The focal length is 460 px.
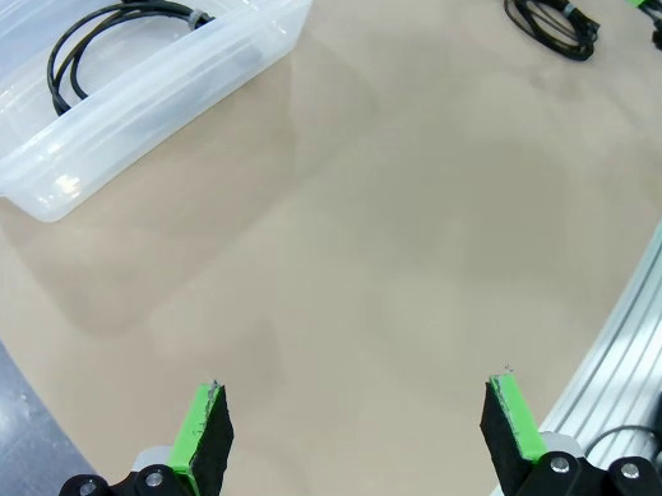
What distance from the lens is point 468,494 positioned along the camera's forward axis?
311mm

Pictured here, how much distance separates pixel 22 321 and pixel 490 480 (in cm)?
38.6

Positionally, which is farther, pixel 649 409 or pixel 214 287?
pixel 649 409

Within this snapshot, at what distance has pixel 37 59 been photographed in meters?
0.367

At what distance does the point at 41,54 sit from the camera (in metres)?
0.369

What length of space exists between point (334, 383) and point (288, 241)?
114 millimetres

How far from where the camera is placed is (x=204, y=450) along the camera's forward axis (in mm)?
108

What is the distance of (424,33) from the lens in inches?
18.77

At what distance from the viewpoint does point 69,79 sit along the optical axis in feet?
1.207

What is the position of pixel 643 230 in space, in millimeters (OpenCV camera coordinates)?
(355, -25, 443)

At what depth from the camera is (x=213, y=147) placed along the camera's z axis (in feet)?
1.237

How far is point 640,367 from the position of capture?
21.45 inches

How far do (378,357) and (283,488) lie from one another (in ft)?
0.394

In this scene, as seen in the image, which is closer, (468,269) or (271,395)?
(271,395)

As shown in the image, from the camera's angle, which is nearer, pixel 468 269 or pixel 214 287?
pixel 214 287

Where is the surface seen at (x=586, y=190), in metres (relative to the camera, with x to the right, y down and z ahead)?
(0.272, -0.065, 0.442)

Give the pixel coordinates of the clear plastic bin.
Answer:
(26, 179)

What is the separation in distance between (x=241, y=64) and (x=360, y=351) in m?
0.252
